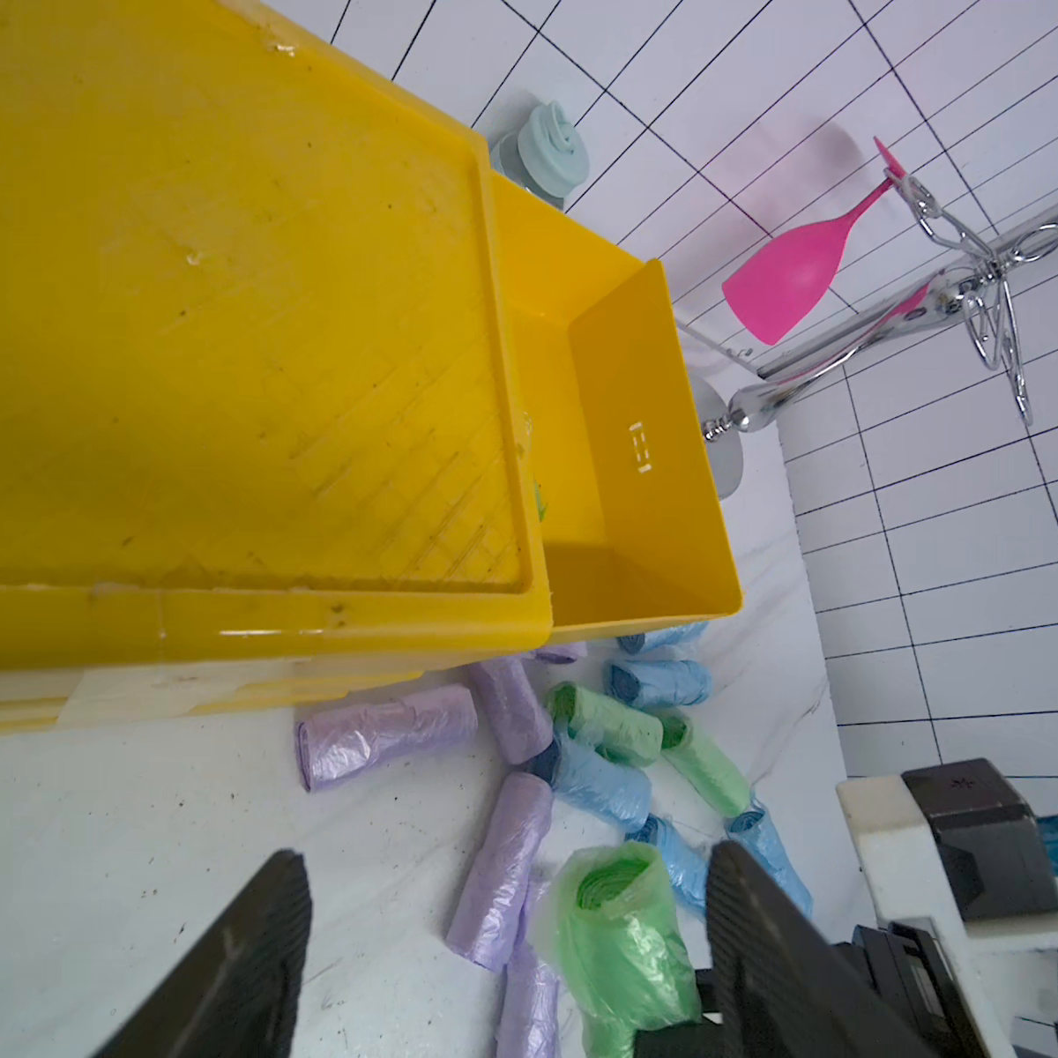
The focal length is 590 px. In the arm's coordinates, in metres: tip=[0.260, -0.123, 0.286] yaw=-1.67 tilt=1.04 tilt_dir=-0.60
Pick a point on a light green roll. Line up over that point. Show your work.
Light green roll: at (608, 935)
Going straight down, the gripper lands at: (142, 817)
Gap right in the image ~ 0.117 m
Gap up in the image ~ -0.033 m
Image right, in the arm's axes = (cos(yaw), sin(yaw)) = (cos(-1.67), sin(-1.67)) = (-0.099, -0.995)
Image up, in the arm's axes = (-sin(yaw), cos(yaw)) = (0.995, -0.099)
Move = gap right * image right + gap up * image up = 0.117 * (-0.099, -0.995) + (-0.033) * (0.995, -0.099) = (-0.044, -0.113) m
New position = tip + move = (0.260, -0.123) + (-0.044, -0.113) = (0.216, -0.236) m
Length of the move = sqrt((-0.044)**2 + (-0.113)**2) = 0.121 m
Already lined up (within 0.02 m)? 0.121 >= 0.02, so no
